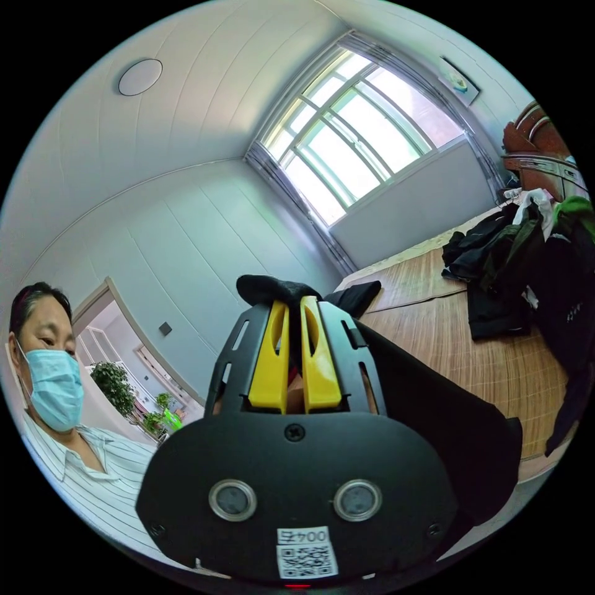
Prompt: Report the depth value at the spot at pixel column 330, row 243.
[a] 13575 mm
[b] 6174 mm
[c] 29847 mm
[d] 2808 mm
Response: d

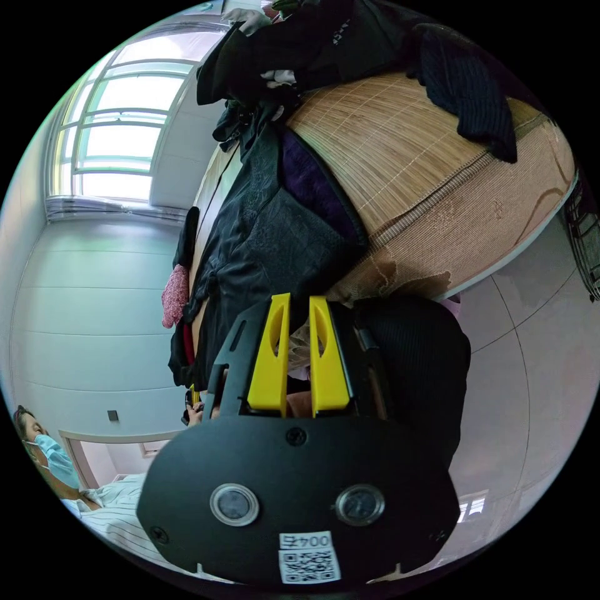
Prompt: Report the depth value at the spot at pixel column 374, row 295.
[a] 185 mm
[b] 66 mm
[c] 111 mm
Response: a

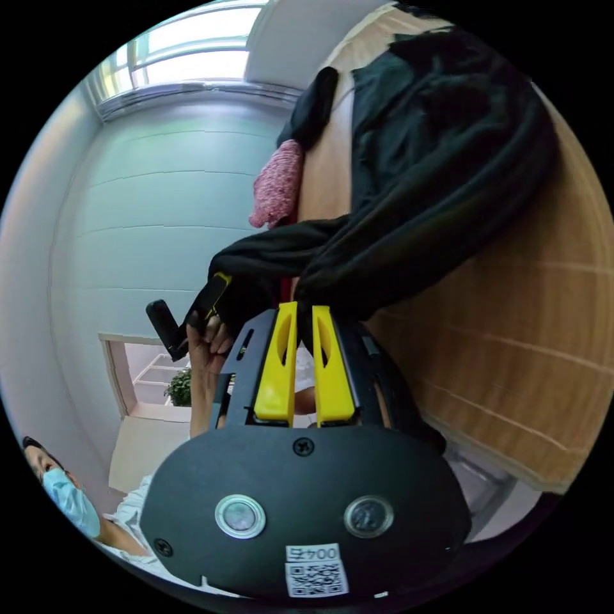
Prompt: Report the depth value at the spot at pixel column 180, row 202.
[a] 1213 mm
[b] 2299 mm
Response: a

